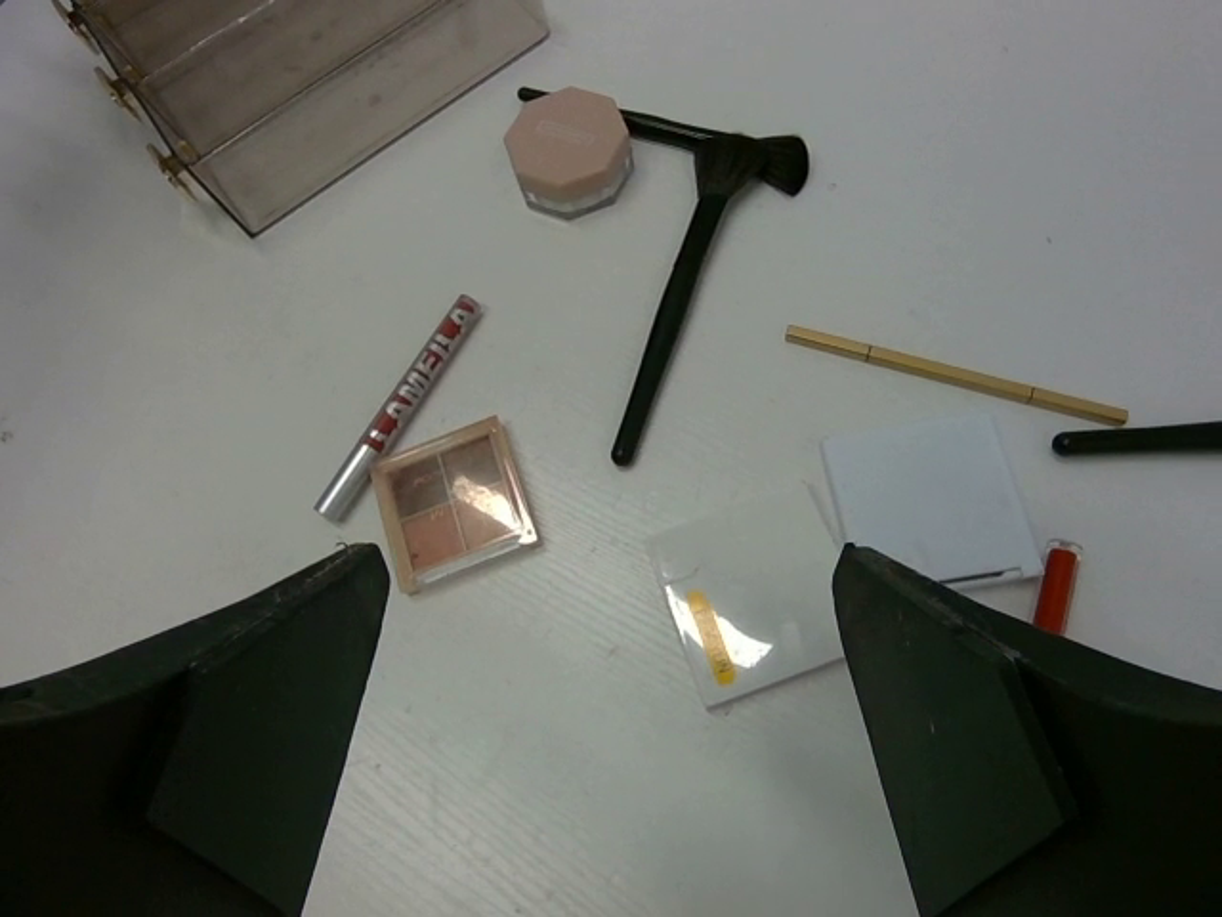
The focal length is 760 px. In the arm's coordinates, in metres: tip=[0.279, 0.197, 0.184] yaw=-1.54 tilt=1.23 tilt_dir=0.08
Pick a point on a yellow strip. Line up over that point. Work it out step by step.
Yellow strip: at (713, 639)
Spot straight below the gripper: (670, 662)
Error right in the picture ≈ 0.019 m
Error up in the picture ≈ 0.008 m
Picture right, in the arm's axes = (cos(yaw), sin(yaw)) = (cos(-1.54), sin(-1.54)) = (0.031, -1.000)
Picture up, in the arm's axes = (-sin(yaw), cos(yaw)) = (1.000, 0.031)
Move = error right × picture right + error up × picture up = 0.019 × (0.031, -1.000) + 0.008 × (1.000, 0.031) = (0.009, -0.019) m
Target = tip + move = (0.279, 0.197) + (0.009, -0.019) = (0.288, 0.178) m
Distance to move = √(0.009² + (-0.019)²) = 0.021 m
Lined up to begin with (within 0.02 m)? 0.021 ≥ 0.02, so no
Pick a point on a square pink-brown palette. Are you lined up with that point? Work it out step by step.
Square pink-brown palette: at (455, 503)
Spot straight below the gripper: (670, 662)
Error right in the picture ≈ -0.098 m
Error up in the picture ≈ 0.074 m
Picture right, in the arm's axes = (cos(yaw), sin(yaw)) = (cos(-1.54), sin(-1.54)) = (0.031, -1.000)
Picture up, in the arm's axes = (-sin(yaw), cos(yaw)) = (1.000, 0.031)
Move = error right × picture right + error up × picture up = -0.098 × (0.031, -1.000) + 0.074 × (1.000, 0.031) = (0.071, 0.100) m
Target = tip + move = (0.279, 0.197) + (0.071, 0.100) = (0.350, 0.297) m
Distance to move = √(0.071² + 0.100²) = 0.123 m
Lined up (within 0.02 m)? 0.123 ≥ 0.02, so no
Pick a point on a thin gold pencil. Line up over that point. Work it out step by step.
Thin gold pencil: at (955, 371)
Spot straight below the gripper: (670, 662)
Error right in the picture ≈ 0.136 m
Error up in the picture ≈ 0.127 m
Picture right, in the arm's axes = (cos(yaw), sin(yaw)) = (cos(-1.54), sin(-1.54)) = (0.031, -1.000)
Picture up, in the arm's axes = (-sin(yaw), cos(yaw)) = (1.000, 0.031)
Move = error right × picture right + error up × picture up = 0.136 × (0.031, -1.000) + 0.127 × (1.000, 0.031) = (0.131, -0.132) m
Target = tip + move = (0.279, 0.197) + (0.131, -0.132) = (0.410, 0.065) m
Distance to move = √(0.131² + (-0.132)²) = 0.186 m
Lined up to begin with (within 0.02 m)? 0.186 ≥ 0.02, so no
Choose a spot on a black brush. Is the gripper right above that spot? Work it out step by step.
Black brush: at (688, 287)
Spot straight below the gripper: (670, 662)
Error right in the picture ≈ 0.017 m
Error up in the picture ≈ 0.179 m
Picture right, in the arm's axes = (cos(yaw), sin(yaw)) = (cos(-1.54), sin(-1.54)) = (0.031, -1.000)
Picture up, in the arm's axes = (-sin(yaw), cos(yaw)) = (1.000, 0.031)
Move = error right × picture right + error up × picture up = 0.017 × (0.031, -1.000) + 0.179 × (1.000, 0.031) = (0.180, -0.011) m
Target = tip + move = (0.279, 0.197) + (0.180, -0.011) = (0.459, 0.186) m
Distance to move = √(0.180² + (-0.011)²) = 0.180 m
Lined up (within 0.02 m)? 0.180 ≥ 0.02, so no
